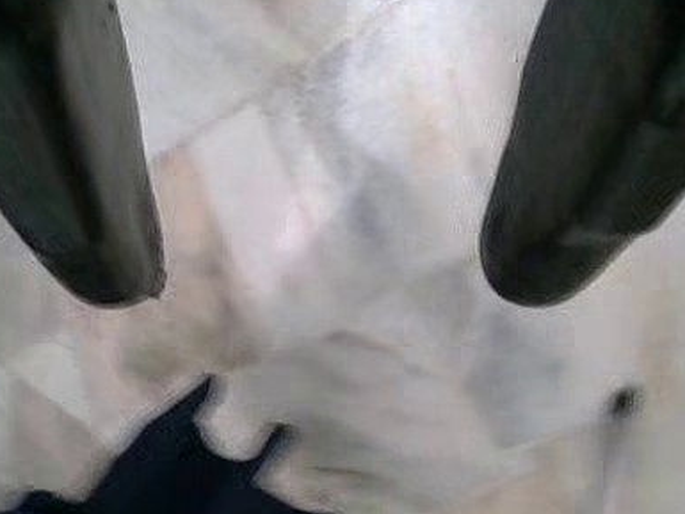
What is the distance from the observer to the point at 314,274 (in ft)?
3.148

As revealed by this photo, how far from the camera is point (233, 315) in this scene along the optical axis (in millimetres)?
1028

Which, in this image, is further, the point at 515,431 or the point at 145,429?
the point at 515,431

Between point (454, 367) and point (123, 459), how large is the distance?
455mm

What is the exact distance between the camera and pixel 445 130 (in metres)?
0.839

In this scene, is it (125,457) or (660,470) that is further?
(660,470)

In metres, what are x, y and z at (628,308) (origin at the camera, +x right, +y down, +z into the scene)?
(0.335, 0.063, 0.860)

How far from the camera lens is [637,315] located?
0.860 meters

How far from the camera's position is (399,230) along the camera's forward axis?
0.899m

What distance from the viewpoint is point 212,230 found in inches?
38.90

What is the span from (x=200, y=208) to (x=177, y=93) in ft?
0.506

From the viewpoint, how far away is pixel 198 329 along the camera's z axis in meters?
1.060

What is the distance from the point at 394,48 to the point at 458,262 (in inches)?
10.25

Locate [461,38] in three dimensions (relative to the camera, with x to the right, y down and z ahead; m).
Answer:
(0.126, -0.231, 0.800)

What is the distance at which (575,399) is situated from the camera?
0.906 m

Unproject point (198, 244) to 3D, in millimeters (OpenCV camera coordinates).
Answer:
(-204, -16, 1003)

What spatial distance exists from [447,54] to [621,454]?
1.630 feet

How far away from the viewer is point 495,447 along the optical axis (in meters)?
0.963

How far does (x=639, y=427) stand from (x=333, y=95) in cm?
55.4

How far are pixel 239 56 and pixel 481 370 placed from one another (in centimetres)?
49.8
